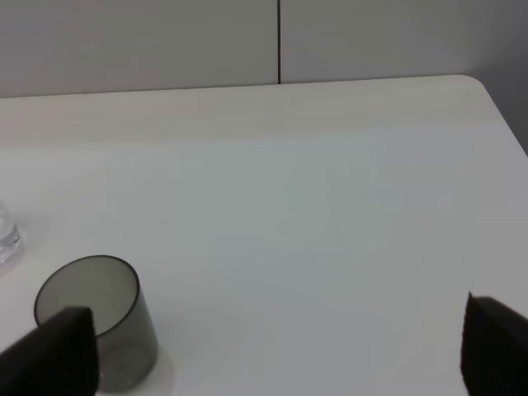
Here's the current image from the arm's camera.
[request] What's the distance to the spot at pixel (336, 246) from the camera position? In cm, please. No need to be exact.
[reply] The camera is 48 centimetres from the spot at pixel (336, 246).
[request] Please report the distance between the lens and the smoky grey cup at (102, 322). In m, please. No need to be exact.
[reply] Depth: 0.40 metres.
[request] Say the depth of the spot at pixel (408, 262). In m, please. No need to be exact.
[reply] Roughly 0.47 metres.
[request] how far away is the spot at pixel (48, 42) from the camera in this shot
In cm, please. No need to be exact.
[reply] Somewhere near 65 centimetres.
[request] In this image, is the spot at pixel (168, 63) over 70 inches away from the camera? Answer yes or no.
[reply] no
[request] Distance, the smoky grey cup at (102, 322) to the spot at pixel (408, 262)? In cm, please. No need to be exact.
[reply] Around 27 centimetres, point to point.
